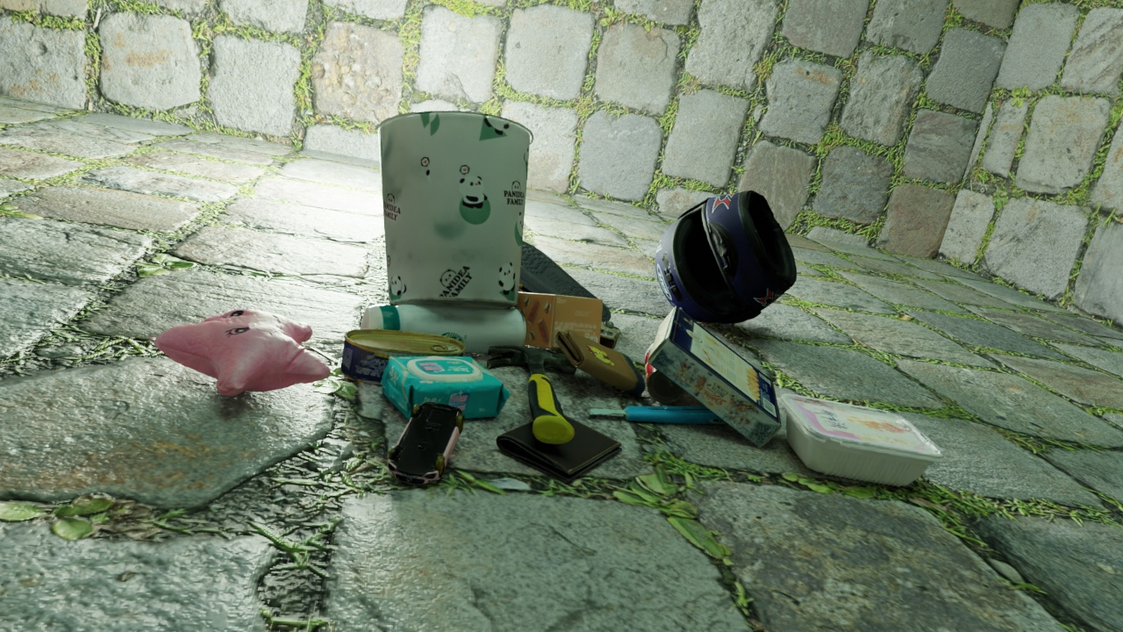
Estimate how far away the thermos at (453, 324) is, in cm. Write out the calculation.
Edge pixels: (360, 322), (526, 332)
Physical size parallel to the image plane ≈ 22.7 cm
Size in pixels = sqrt((526 - 360)^2 + (332 - 322)^2) = 166 px
Focal length ≈ 810 px
Depth = focal length * physical size / size in pixels = 810 * 22.7 / 166 = 110.8 cm
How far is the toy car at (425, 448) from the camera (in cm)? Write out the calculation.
Edge pixels: (443, 404), (408, 483)
Physical size parallel to the image plane ≈ 8.6 cm
Size in pixels = sqrt((443 - 408)^2 + (483 - 404)^2) = 86 px
Depth = focal length * physical size / size in pixels = 810 * 8.6 / 86 = 81.0 cm
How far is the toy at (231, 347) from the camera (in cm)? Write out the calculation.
Edge pixels: (168, 357), (310, 327)
Physical size parallel to the image plane ≈ 15.8 cm
Size in pixels = sqrt((310 - 168)^2 + (357 - 327)^2) = 145 px
Depth = focal length * physical size / size in pixels = 810 * 15.8 / 145 = 88.3 cm
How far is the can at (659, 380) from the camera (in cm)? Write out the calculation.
Edge pixels: (645, 354), (682, 397)
Physical size parallel to the image plane ≈ 8.0 cm
Size in pixels = sqrt((682 - 645)^2 + (397 - 354)^2) = 57 px
Depth = focal length * physical size / size in pixels = 810 * 8.0 / 57 = 113.7 cm
